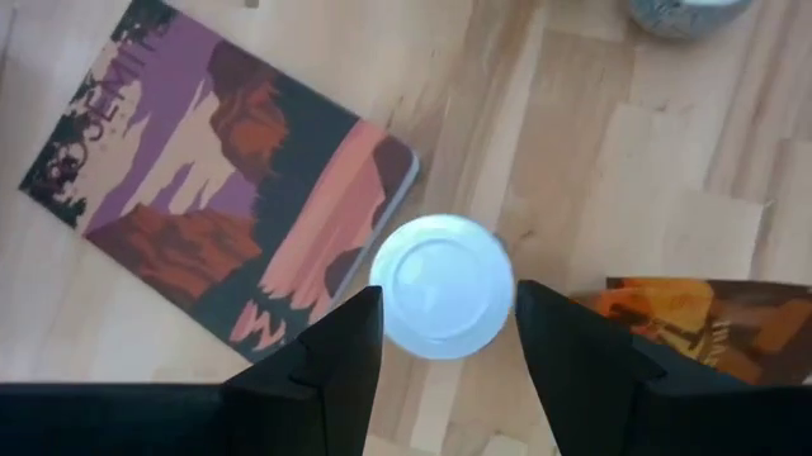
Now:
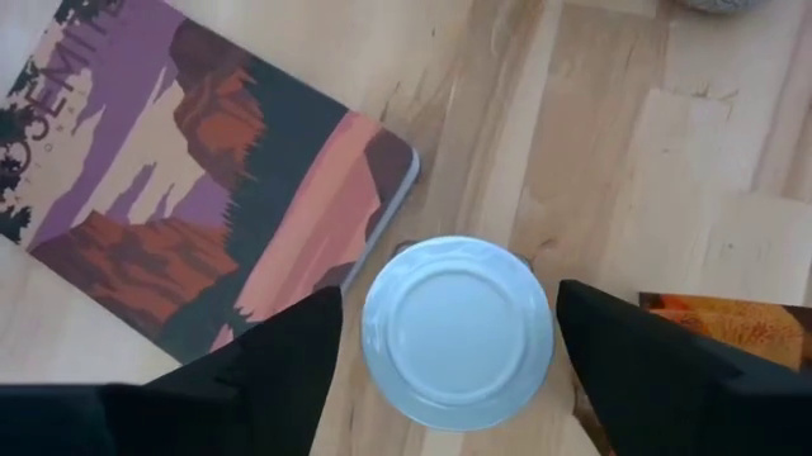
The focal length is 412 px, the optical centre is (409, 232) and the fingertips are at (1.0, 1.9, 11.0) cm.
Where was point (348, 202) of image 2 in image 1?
[357, 196]
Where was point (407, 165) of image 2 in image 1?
[409, 165]
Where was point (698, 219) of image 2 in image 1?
[657, 214]
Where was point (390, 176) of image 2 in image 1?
[393, 175]
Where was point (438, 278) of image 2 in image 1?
[426, 245]
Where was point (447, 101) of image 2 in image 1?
[443, 112]
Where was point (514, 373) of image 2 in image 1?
[481, 318]
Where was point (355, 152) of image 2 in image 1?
[364, 154]
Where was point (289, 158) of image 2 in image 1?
[308, 159]
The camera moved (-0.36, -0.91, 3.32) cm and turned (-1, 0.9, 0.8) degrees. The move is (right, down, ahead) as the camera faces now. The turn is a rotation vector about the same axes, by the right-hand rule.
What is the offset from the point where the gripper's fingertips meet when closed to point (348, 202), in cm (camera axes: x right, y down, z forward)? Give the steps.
In image 1: (357, 196)
Lens distortion: small, but the parallax is too slight for a reliable depth
Depth ≈ 19.4 cm
Right of the camera = (x - centre x) * depth / focal length = (348 - 409) * 19.4 / 412 = -2.9 cm
Down from the camera = (y - centre y) * depth / focal length = (202 - 232) * 19.4 / 412 = -1.4 cm
Offset = (right, down, depth) - fingertips = (-2.9, -1.4, 19.4) - (1.0, 1.9, 11.0) = (-3.9, -3.3, 8.4) cm
Between the fingers? no
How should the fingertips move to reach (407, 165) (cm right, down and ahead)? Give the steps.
In image 1: (409, 165)
Lens distortion: small
Corrected for the turn = (409, 165) rotated by (1, -0.9, -0.8) degrees = (402, 158)
Parallax in y = 158 - 165 = -7 px, too small to triangulate
Depth ≈ 18.8 cm
Right of the camera = (x - centre x) * depth / focal length = (407 - 409) * 18.8 / 412 = -0.1 cm
Down from the camera = (y - centre y) * depth / focal length = (165 - 232) * 18.8 / 412 = -3.1 cm
Offset = (right, down, depth) - fingertips = (-0.1, -3.1, 18.8) - (1.0, 1.9, 11.0) = (-1.1, -5.0, 7.8) cm
Between the fingers? no
